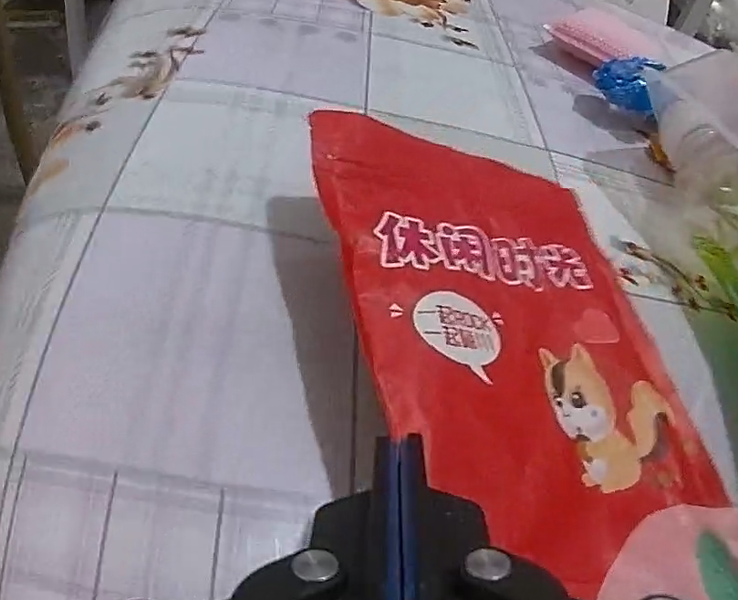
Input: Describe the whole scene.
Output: A red pouch with Chinese writing and a cartoon animal lies on a table with a checked, floral covering. Dark gripper jaws reach in from the bottom edge. A pink item, something crinkly and blue, and a clear plastic item are near the upper right.
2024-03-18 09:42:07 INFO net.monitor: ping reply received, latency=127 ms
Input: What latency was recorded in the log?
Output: The recorded latency was 127 ms.
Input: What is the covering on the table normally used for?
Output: It is used to protect and decorate the table's surface.
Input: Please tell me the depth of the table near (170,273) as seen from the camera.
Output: 19.5 cm
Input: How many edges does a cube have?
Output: Twelve edges
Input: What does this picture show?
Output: It shows a gripper at a red printed pouch on a table with a checked, floral cover.
